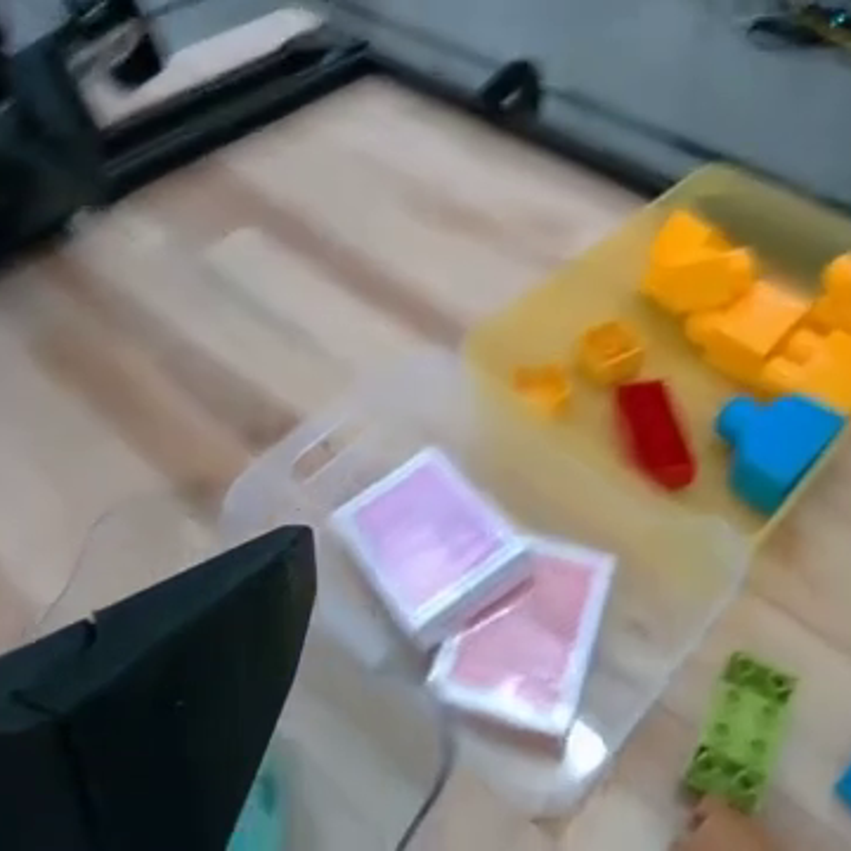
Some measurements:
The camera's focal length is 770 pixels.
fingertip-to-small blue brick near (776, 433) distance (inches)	13.1
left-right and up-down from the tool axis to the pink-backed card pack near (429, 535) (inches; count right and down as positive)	-2.3, 4.8
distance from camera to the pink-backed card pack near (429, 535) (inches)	14.6
